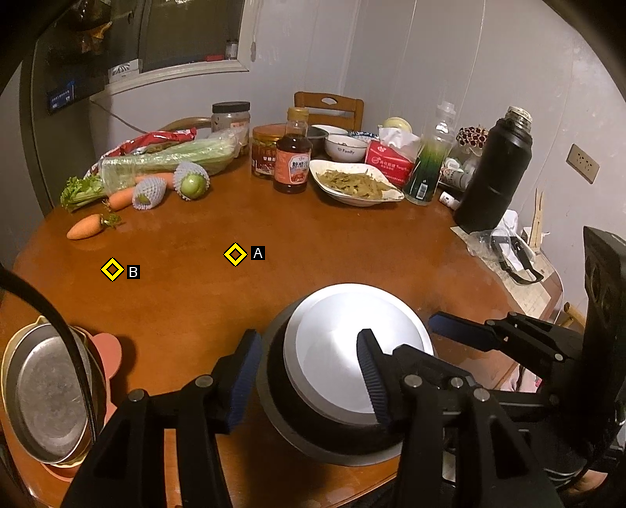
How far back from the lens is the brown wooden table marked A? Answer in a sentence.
The camera is 11.3 inches from the brown wooden table marked A.
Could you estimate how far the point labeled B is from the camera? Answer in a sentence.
It's 9.3 inches away.
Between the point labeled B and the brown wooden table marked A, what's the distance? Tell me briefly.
Best guess: 7.0 inches.
